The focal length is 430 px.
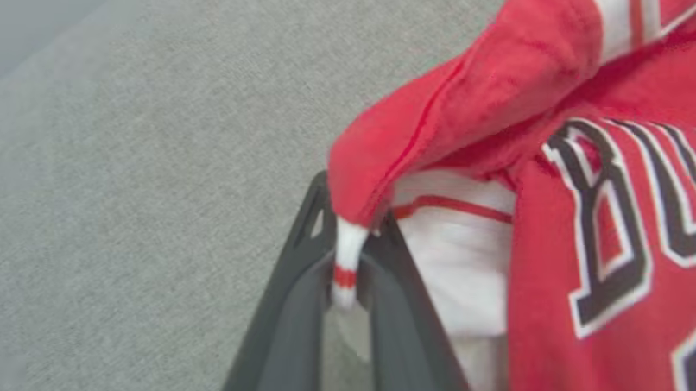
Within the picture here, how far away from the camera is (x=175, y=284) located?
0.199m

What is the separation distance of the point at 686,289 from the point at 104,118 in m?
0.277

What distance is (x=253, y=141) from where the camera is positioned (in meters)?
0.213

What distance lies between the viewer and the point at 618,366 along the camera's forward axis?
120 mm

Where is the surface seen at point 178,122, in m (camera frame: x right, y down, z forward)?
(-0.094, -0.041, 0.227)

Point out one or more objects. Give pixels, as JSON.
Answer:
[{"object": "jersey", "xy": [685, 160]}]

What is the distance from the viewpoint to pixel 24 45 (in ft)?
1.585

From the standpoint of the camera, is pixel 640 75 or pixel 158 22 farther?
pixel 158 22

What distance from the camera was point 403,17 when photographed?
0.217 m

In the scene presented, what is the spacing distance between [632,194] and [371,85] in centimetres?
12.3

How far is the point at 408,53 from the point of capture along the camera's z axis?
0.210 metres

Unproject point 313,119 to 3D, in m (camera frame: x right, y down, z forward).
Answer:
(-0.017, -0.039, 0.209)

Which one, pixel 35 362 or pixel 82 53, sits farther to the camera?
pixel 82 53

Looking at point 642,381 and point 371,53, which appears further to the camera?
point 371,53

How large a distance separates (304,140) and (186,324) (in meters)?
0.101

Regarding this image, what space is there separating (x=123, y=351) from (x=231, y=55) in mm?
162

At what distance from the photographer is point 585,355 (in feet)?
0.404

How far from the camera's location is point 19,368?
0.203 m
